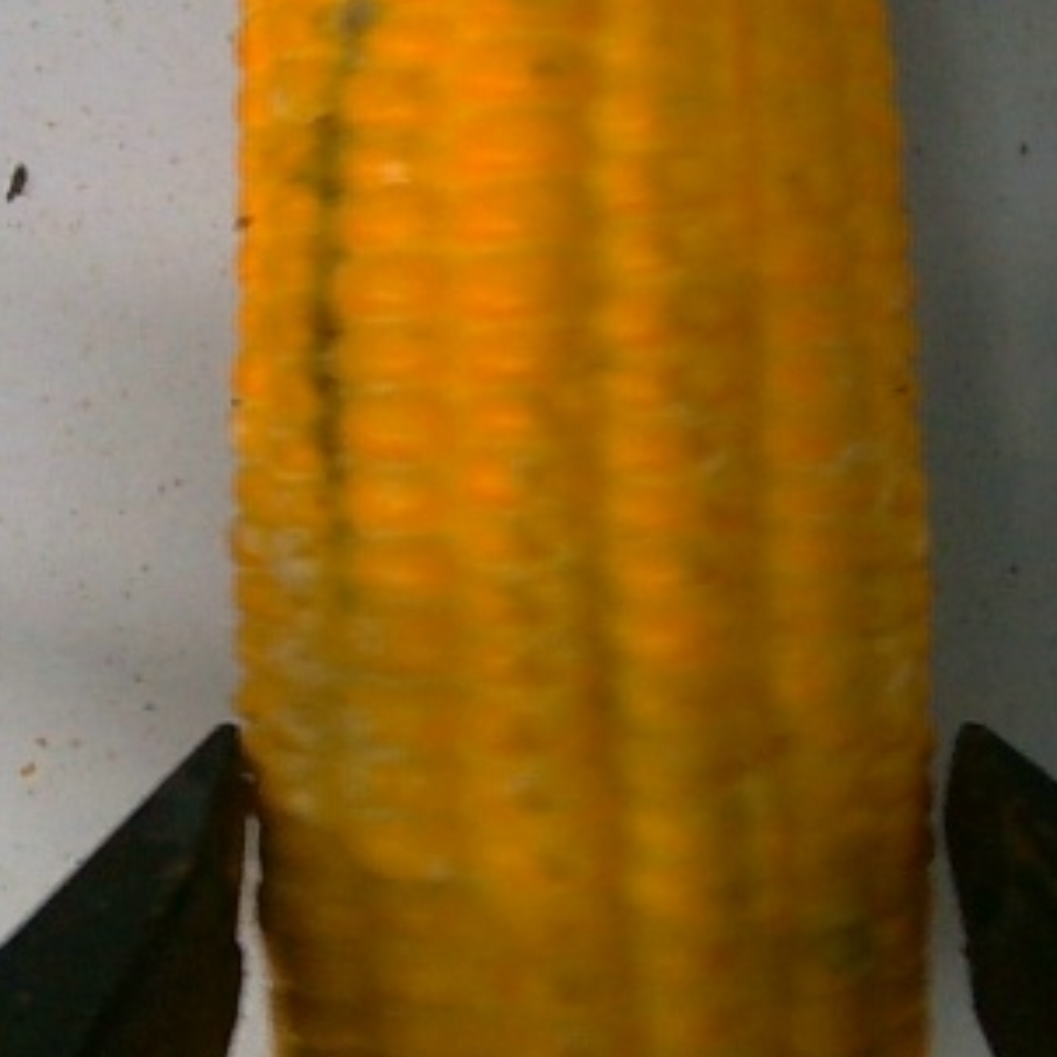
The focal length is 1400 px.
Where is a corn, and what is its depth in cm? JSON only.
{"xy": [582, 579], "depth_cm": 7.7}
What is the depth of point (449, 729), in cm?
7.9
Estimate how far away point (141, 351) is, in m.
0.128
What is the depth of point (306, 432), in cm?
8.1
